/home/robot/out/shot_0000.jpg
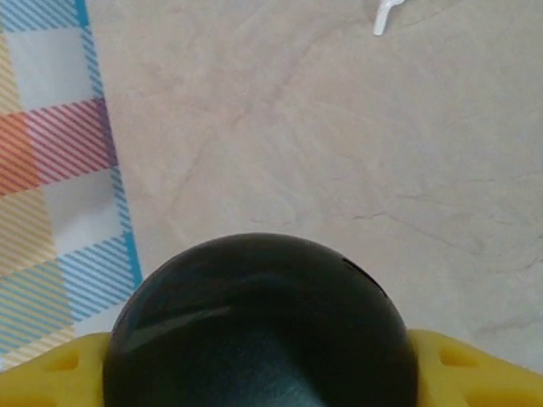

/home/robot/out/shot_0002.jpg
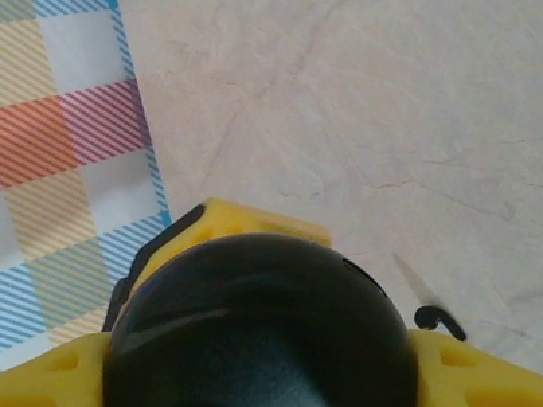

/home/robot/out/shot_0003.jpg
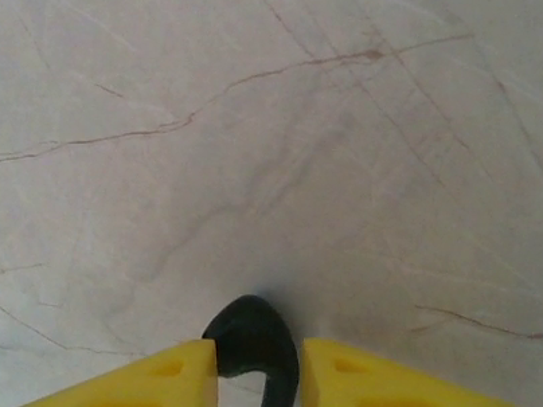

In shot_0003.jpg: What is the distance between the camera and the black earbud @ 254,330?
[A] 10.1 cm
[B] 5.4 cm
[A] 10.1 cm
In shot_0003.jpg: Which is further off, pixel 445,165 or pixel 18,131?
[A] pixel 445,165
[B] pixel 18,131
[B] pixel 18,131
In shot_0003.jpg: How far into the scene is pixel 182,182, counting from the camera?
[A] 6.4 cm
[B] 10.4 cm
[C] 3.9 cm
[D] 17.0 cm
[B] 10.4 cm
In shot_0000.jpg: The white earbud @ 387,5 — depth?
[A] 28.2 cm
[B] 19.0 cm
[A] 28.2 cm
